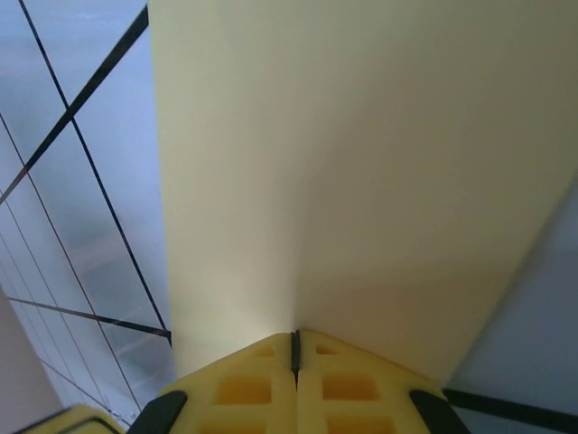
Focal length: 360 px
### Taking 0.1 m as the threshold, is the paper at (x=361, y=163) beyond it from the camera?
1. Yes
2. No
2.

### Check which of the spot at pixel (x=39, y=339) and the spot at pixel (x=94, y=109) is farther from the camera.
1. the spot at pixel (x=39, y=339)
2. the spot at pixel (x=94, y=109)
1.

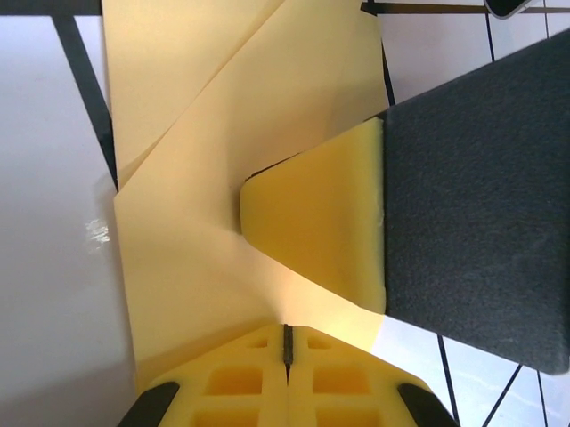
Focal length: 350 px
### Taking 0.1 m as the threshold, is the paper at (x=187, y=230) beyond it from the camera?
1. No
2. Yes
1.

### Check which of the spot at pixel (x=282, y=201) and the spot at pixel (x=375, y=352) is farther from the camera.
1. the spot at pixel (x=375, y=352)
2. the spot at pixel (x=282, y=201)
1.

